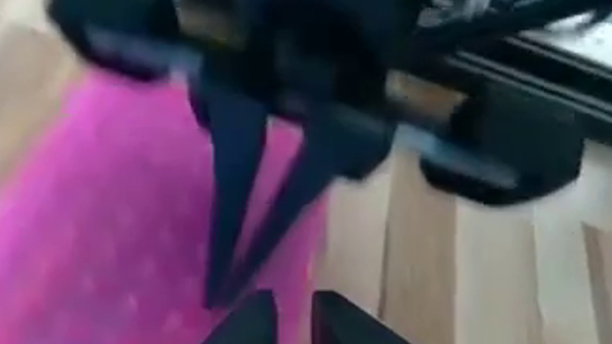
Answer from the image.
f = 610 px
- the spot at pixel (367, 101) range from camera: 8.8 inches.
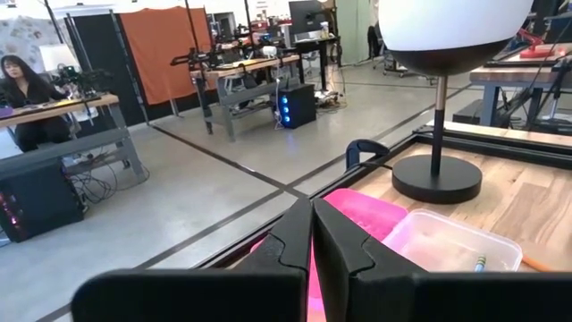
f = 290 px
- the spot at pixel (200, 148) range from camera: 141.7 inches.
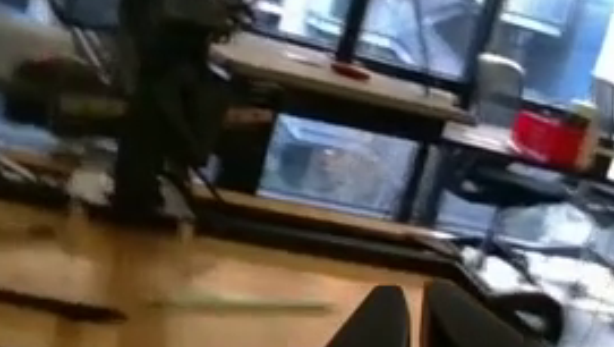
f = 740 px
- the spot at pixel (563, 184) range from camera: 128.4 inches.
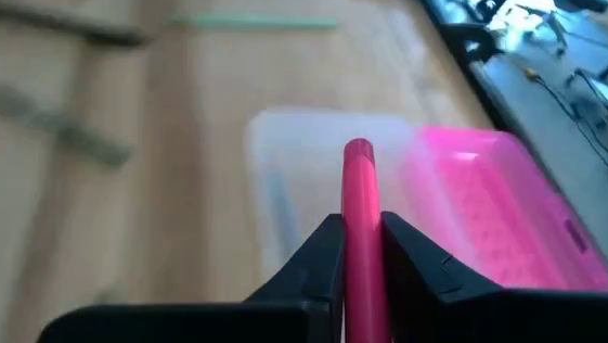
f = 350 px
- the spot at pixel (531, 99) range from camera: 96.2 inches.
